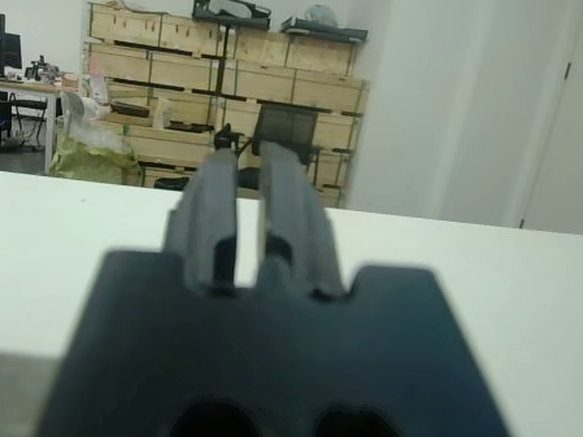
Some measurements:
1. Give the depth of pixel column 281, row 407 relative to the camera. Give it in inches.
approx. 1.9 in
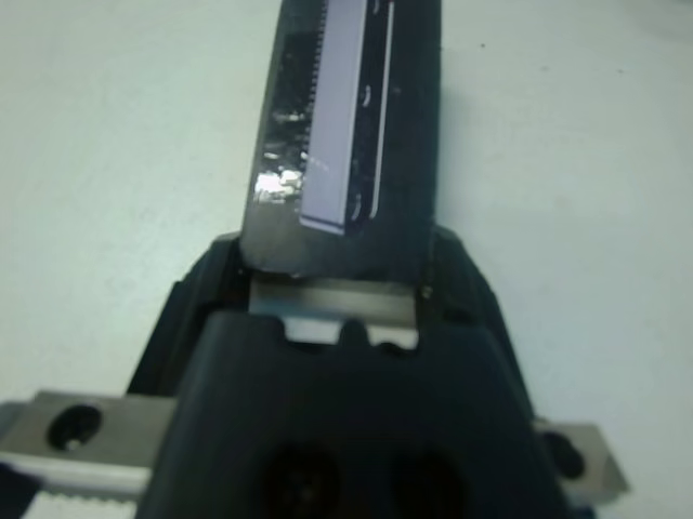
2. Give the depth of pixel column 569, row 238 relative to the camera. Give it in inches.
approx. 4.5 in
